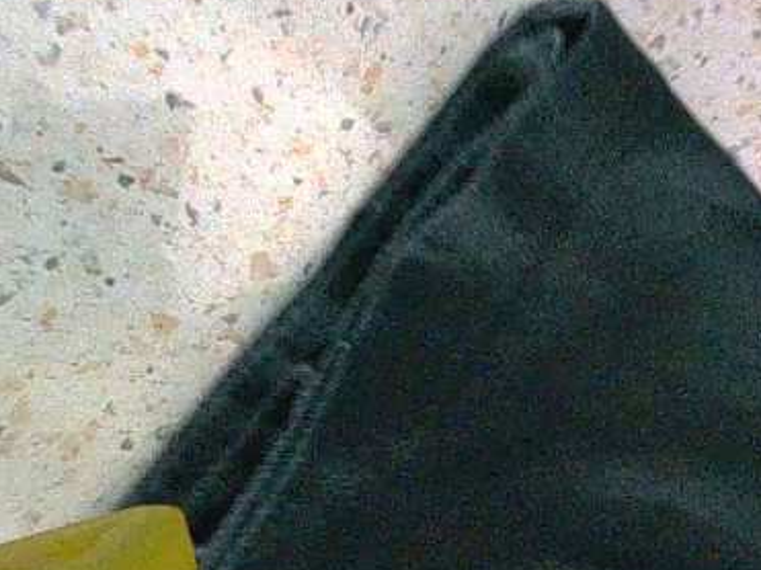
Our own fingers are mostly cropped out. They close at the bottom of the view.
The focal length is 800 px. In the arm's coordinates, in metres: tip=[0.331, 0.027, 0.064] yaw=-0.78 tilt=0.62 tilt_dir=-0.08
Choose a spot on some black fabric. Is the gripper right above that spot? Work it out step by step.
Black fabric: pixel (505, 491)
Going straight down, the gripper lands at: (358, 437)
Gap right in the picture ≈ 0.030 m
Gap up in the picture ≈ -0.015 m
Picture right, in the arm's axes = (cos(yaw), sin(yaw)) = (cos(-0.78), sin(-0.78)) = (0.711, -0.703)
Picture up, in the arm's axes = (-sin(yaw), cos(yaw)) = (0.703, 0.711)
Move = gap right × picture right + gap up × picture up = 0.030 × (0.711, -0.703) + (-0.015) × (0.703, 0.711) = (0.011, -0.032) m
New position = tip + move = (0.331, 0.027) + (0.011, -0.032) = (0.342, -0.005) m
Distance to move = √(0.011² + (-0.032)²) = 0.034 m
Lined up (within 0.02 m)? 0.034 ≥ 0.02, so no
